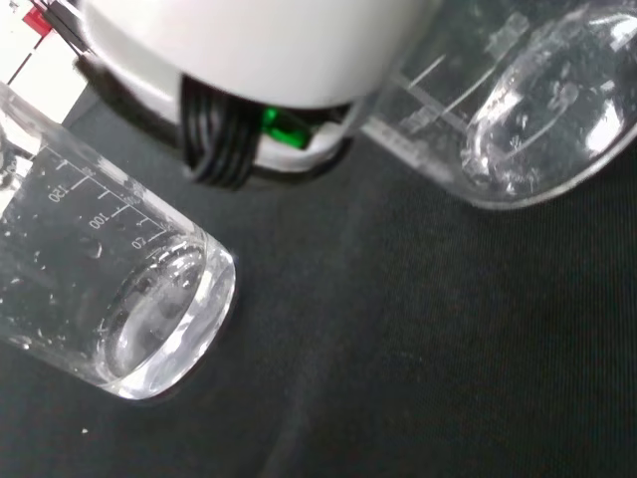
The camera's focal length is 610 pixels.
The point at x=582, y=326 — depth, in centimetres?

Estimated at 12.0 centimetres.

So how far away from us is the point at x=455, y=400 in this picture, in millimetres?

Its depth is about 130 millimetres.

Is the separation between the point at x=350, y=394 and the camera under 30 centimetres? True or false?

true

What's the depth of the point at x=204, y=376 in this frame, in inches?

7.7 inches or so.

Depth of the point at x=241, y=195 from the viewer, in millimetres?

Depth: 252 millimetres.

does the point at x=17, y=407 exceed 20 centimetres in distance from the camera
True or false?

true

